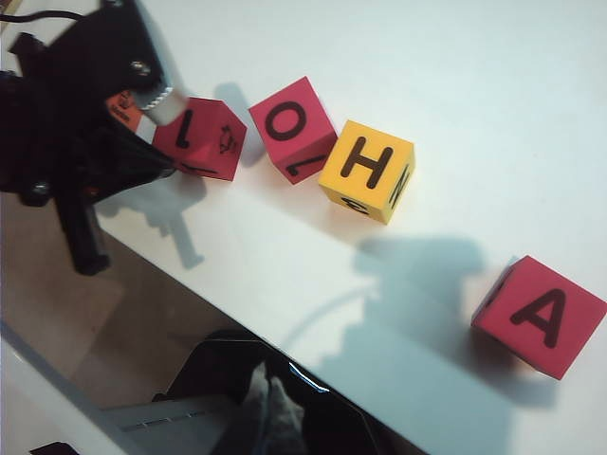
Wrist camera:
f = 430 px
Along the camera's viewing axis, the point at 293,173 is 0.336 m out.
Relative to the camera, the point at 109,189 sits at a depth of 0.287 m.
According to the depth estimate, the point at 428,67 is 0.347 m from the camera.
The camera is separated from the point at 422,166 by 0.332 m.
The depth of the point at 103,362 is 1.196 m.
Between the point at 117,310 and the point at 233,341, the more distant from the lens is the point at 117,310.
